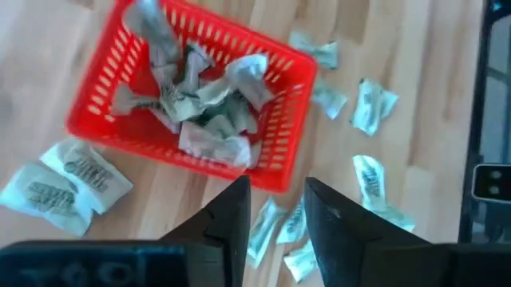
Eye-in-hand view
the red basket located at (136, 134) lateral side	Left.
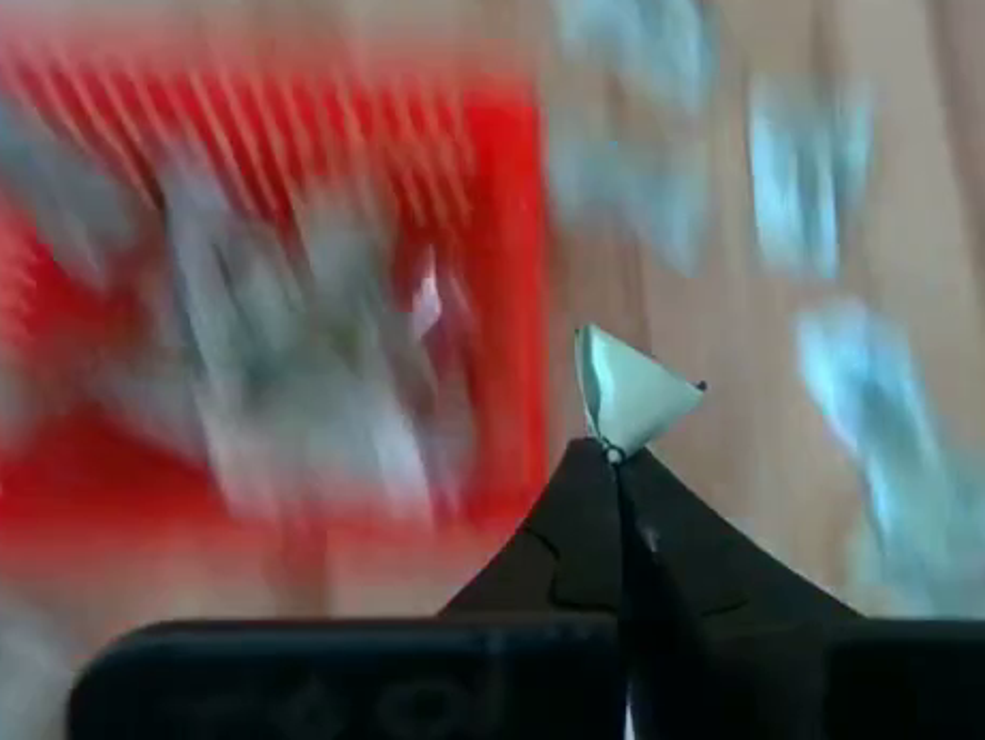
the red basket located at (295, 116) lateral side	Left.
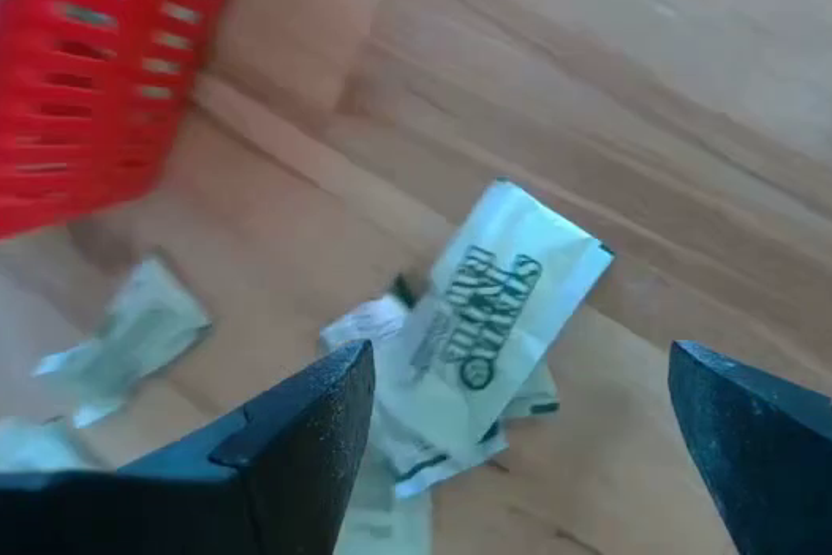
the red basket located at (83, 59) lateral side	Left.
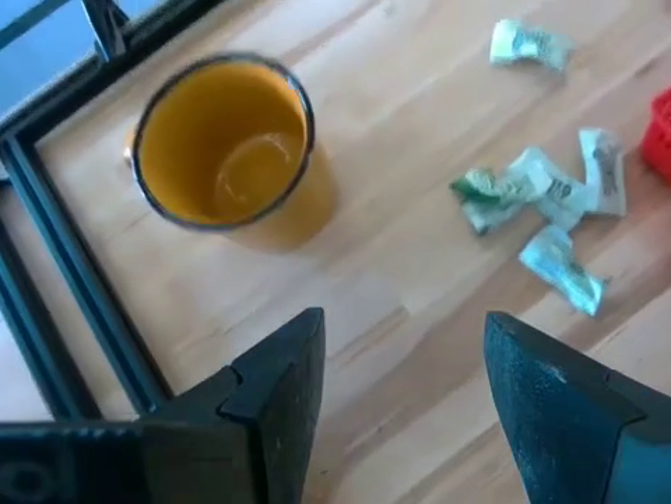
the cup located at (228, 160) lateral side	Left.
